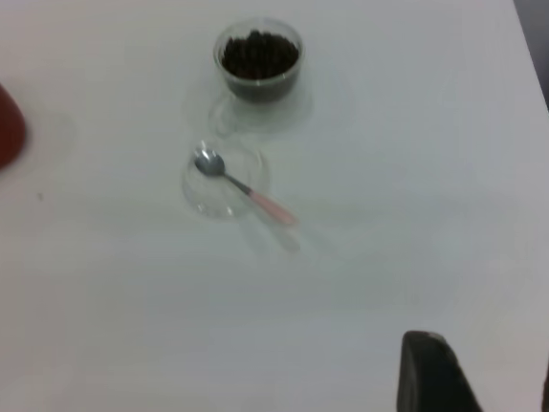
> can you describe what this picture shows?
a white tabletop with a clear bowl of dark brown stuff, a spoon with a pinkish handle resting on a small clear dish, part of a reddish-brown object at the left edge and a black gripper at the bottom right.
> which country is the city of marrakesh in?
marrakesh is in morocco.
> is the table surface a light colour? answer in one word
yes
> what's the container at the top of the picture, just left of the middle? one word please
bowl
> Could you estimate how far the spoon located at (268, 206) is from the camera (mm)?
553 millimetres.
